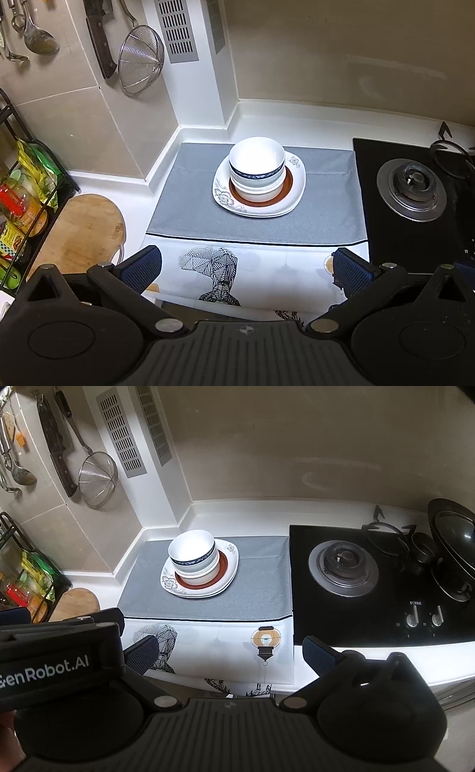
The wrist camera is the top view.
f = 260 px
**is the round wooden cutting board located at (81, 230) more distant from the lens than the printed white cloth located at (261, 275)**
yes

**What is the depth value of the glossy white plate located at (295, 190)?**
It's roughly 587 mm from the lens.

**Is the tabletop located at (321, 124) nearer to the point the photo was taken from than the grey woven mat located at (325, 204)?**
no

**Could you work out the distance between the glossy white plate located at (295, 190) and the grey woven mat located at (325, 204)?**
About 75 mm.

